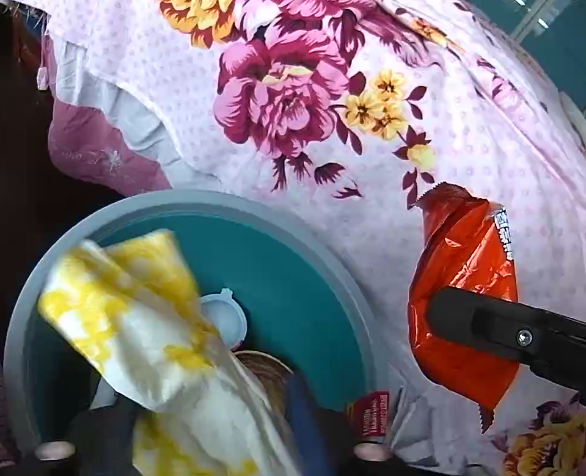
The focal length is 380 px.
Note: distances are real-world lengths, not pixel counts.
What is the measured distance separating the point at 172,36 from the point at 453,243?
11.83 inches

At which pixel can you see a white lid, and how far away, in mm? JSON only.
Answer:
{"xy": [223, 314], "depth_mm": 316}

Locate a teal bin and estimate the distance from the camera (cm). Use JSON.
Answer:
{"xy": [313, 281], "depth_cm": 27.6}

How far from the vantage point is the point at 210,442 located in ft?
0.33

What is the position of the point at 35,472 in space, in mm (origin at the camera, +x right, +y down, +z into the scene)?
(-52, 48, 53)

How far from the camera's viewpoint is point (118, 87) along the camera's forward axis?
37.8 cm

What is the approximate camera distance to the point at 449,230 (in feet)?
0.40

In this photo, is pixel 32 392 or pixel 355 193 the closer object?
pixel 32 392

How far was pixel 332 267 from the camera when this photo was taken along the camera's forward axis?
26.7cm

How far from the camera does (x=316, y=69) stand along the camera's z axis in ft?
0.83

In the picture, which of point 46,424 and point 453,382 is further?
point 46,424

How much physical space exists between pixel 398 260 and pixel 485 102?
0.15 metres

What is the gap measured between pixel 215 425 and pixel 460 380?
0.09 m

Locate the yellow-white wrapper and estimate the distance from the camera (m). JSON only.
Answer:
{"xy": [172, 354], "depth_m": 0.102}

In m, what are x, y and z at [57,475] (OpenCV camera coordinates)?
(-0.048, 0.050, 0.055)

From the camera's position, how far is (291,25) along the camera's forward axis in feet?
0.83

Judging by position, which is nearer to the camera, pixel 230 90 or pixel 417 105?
pixel 417 105

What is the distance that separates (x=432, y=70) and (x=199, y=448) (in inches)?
10.89

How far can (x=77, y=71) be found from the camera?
37.4cm

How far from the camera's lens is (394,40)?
0.26 m

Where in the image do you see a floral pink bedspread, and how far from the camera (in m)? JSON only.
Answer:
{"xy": [313, 43], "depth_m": 0.251}
